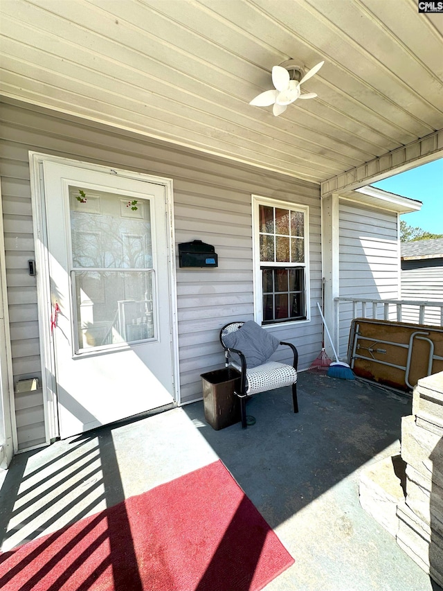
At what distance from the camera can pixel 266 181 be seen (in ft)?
10.6

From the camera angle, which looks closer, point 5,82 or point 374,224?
point 5,82

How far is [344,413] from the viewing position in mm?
2398

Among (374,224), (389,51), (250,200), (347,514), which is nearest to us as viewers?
(347,514)

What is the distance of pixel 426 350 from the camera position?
2.66 metres

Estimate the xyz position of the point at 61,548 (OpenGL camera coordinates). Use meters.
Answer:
(-0.82, -1.31, -1.23)

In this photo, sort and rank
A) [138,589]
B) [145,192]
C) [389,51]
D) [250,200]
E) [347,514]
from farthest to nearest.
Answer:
[250,200], [145,192], [389,51], [347,514], [138,589]

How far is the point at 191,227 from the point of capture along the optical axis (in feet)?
8.86

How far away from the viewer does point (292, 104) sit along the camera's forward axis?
2.10m

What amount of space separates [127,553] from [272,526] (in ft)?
2.49

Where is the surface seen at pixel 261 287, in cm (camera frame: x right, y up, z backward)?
(56, 11, -329)

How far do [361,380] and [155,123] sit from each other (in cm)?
388

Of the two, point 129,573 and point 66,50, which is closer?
point 129,573

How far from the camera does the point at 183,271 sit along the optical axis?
265 centimetres

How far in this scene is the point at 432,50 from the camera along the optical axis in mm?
1647

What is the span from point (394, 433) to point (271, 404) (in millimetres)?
1107

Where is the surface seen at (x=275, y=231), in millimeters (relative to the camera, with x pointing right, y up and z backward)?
(770, 924, -3414)

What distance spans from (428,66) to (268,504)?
3244 mm

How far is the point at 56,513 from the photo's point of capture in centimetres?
144

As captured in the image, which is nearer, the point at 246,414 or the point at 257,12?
the point at 257,12

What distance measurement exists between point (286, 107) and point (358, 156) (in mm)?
1663

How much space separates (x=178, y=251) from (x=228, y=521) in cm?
222

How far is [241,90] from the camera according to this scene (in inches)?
76.5
